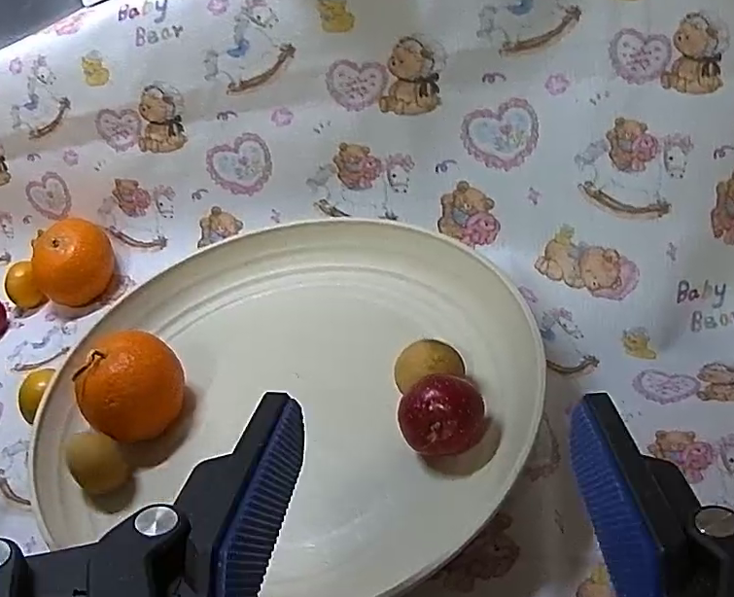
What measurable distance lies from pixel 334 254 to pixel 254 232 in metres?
0.04

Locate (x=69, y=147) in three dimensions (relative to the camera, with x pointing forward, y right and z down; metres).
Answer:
(0.303, -0.172, -0.082)

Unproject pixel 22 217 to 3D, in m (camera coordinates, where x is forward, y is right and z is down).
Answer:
(0.338, -0.225, -0.047)

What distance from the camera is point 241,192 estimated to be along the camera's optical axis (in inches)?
12.00

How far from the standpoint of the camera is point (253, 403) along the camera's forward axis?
22.8cm

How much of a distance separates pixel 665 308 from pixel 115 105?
292 mm

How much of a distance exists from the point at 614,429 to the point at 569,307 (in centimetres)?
17.4

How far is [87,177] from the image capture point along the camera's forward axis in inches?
12.31

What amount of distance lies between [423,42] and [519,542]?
8.15 inches

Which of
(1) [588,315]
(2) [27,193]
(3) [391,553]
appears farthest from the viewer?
(2) [27,193]

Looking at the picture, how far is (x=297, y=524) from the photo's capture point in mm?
184

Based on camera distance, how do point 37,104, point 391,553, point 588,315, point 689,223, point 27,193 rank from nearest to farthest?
point 391,553
point 689,223
point 588,315
point 37,104
point 27,193

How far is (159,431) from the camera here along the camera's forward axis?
217mm

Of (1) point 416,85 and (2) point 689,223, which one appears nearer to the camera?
(2) point 689,223

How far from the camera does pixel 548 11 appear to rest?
0.763ft

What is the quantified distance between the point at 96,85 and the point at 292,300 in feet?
0.52

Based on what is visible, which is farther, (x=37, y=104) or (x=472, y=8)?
(x=37, y=104)

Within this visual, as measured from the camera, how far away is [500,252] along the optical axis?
28.2 centimetres

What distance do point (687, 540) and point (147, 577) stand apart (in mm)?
73

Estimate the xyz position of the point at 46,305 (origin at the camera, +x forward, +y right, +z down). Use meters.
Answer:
(0.328, -0.197, 0.008)

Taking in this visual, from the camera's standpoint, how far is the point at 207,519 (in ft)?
0.27

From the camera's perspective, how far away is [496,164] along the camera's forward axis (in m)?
0.27

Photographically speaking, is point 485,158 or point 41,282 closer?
point 485,158
